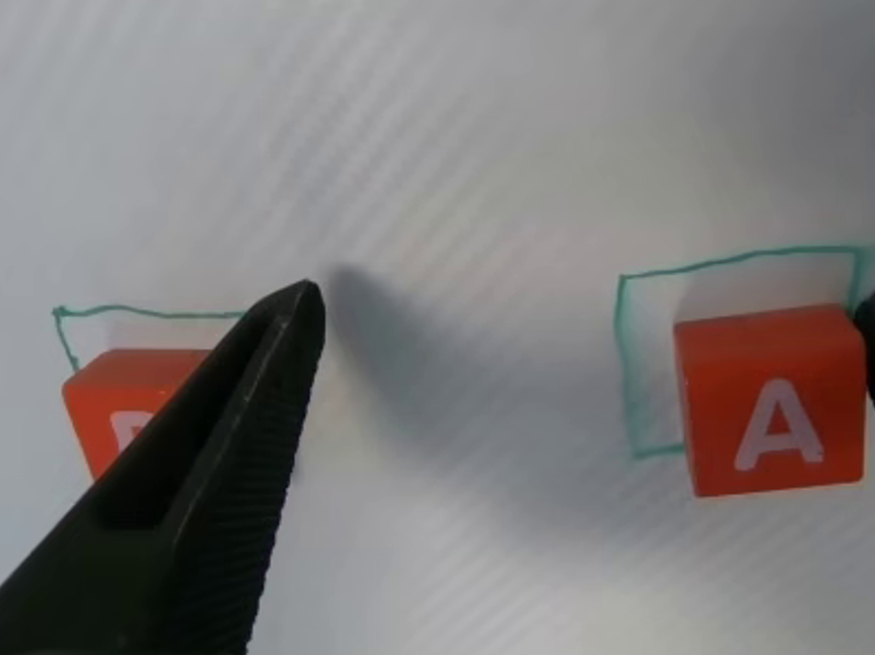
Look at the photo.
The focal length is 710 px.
Width-wise, the block at pixel (772,374) comes in at 1.2 inches.
From the viewpoint of this photo, the block at pixel (772,374) is 4.6 inches away.
